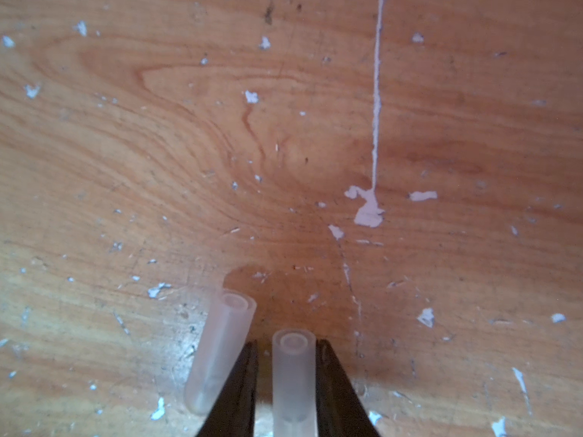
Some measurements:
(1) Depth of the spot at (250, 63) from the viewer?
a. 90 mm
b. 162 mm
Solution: a
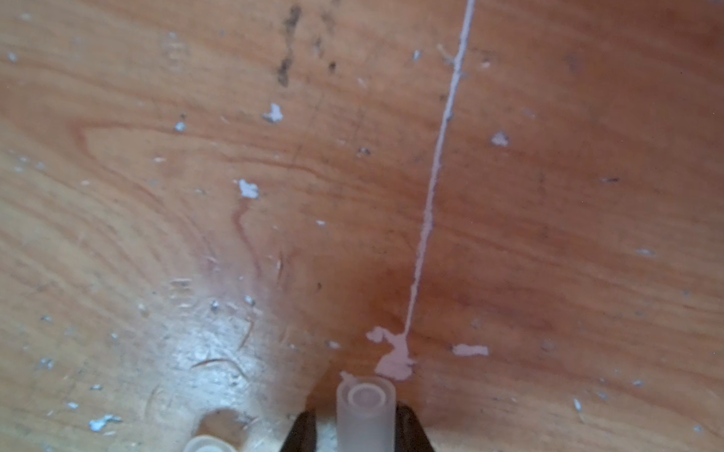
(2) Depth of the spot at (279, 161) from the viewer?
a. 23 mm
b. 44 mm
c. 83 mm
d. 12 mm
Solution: c
